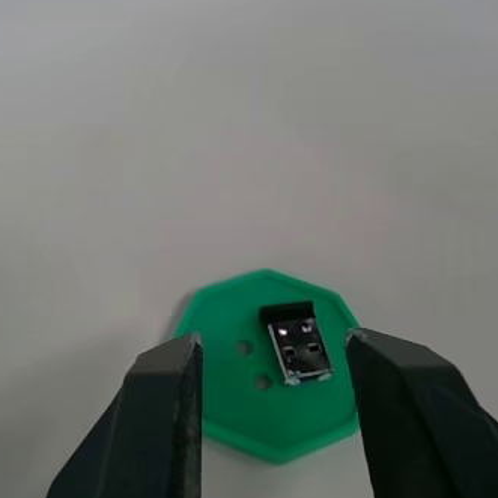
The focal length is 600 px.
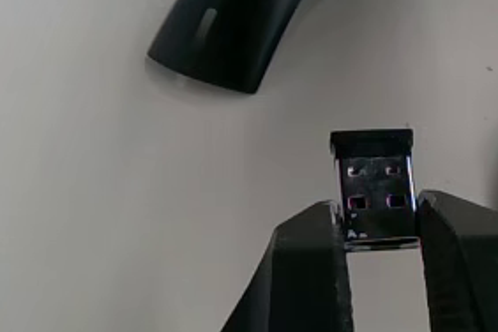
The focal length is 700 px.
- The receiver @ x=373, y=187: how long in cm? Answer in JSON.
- {"answer_cm": 1.9}
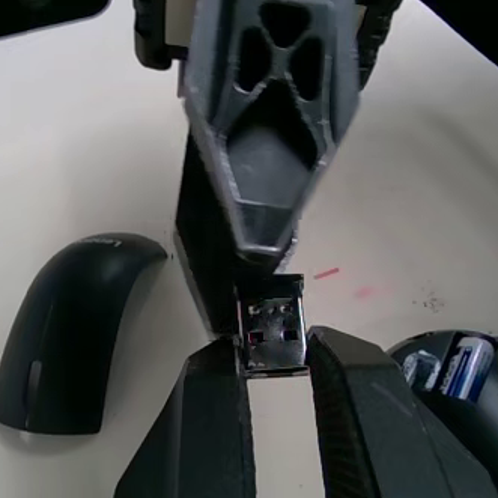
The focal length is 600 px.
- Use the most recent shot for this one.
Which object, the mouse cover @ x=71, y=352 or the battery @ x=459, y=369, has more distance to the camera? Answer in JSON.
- {"answer": "mouse cover"}
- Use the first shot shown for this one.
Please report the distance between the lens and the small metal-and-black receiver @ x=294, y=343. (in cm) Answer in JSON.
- {"answer_cm": 14.0}
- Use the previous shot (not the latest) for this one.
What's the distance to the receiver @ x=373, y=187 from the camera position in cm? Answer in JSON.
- {"answer_cm": 10.9}
